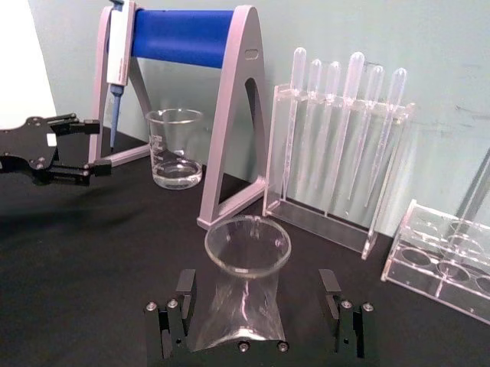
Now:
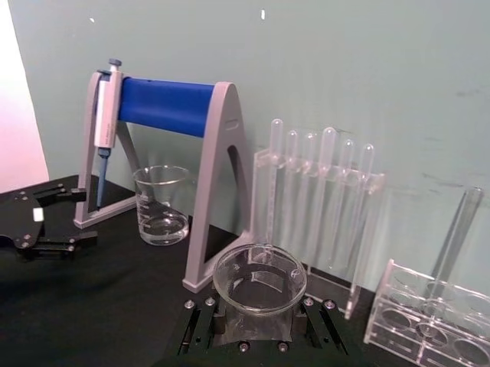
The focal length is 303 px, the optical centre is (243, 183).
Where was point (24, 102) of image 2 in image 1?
[33, 51]
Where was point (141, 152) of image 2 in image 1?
[153, 100]
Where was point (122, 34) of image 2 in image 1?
out of view
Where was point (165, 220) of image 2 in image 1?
[178, 166]
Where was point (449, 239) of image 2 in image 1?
[478, 178]
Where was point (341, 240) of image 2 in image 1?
[361, 183]
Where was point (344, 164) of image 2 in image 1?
[370, 96]
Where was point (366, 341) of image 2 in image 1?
[383, 279]
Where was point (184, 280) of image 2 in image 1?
[199, 219]
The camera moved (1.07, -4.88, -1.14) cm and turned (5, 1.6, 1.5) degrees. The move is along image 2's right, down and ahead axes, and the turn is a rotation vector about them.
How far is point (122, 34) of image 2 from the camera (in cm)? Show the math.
Same point in image 1: out of view, so can't triangulate
Estimated depth ≈ 57.8 cm
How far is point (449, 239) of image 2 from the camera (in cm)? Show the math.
Same point in image 1: (478, 178)
Lens distortion: small
Corrected for the turn = (478, 178) rotated by (-5, -1.6, -1.5) degrees = (465, 198)
Parallax in y = 198 - 239 = -41 px
Pixels from centre = 198 - 183 = 15 px
Depth = (focal length · move down - pixels from centre · move ahead) / parallax = (303 · (-4.88) - 15 · (-1.14)) / (-41) = (-1478.64 - (-17.1)) / (-41) = -1461.54 / (-41) = 35.6 cm
